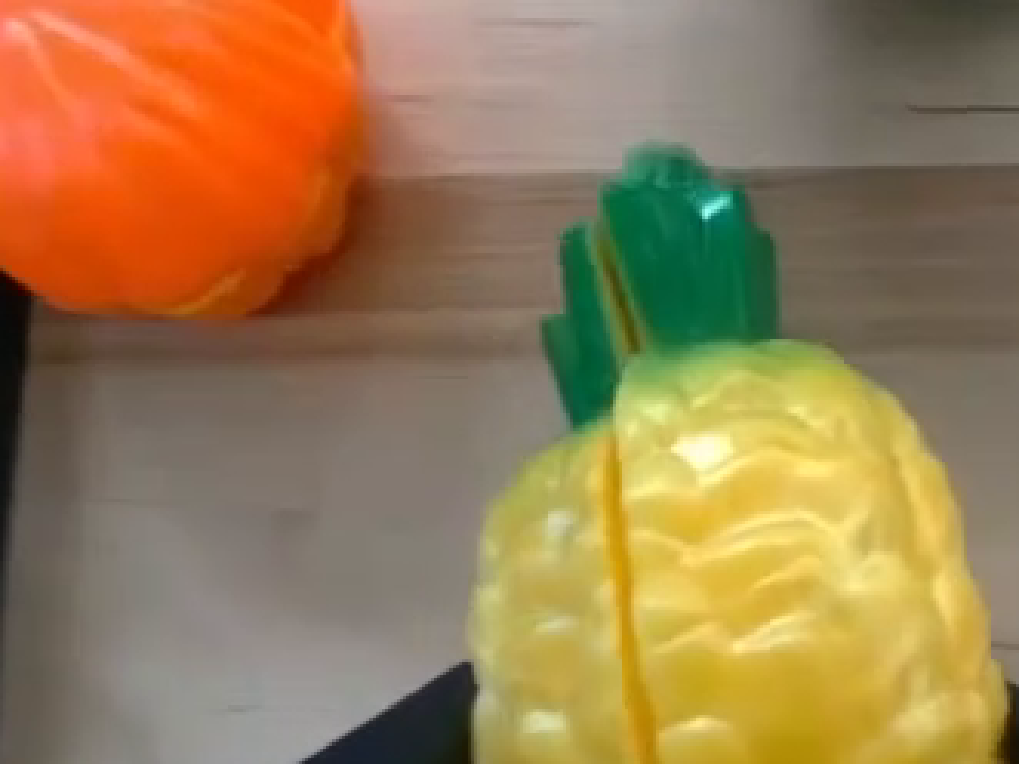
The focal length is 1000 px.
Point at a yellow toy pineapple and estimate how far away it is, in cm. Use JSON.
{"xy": [737, 703], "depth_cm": 7.8}
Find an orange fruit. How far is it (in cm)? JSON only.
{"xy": [130, 124], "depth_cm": 10.0}
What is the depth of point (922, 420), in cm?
11.6
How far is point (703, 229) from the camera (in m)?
0.10
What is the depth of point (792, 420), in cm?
8.7
